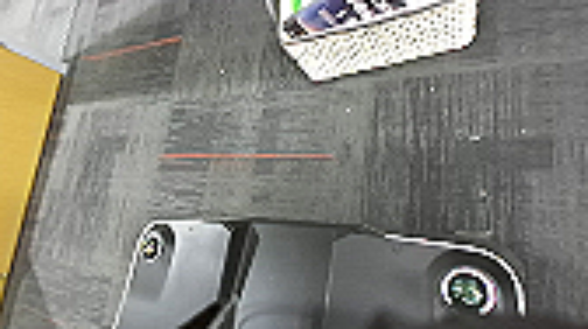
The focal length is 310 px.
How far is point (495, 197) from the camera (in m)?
0.603
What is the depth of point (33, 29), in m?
1.739
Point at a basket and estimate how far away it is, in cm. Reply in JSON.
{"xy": [383, 29], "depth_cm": 63.1}
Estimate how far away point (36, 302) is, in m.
1.182
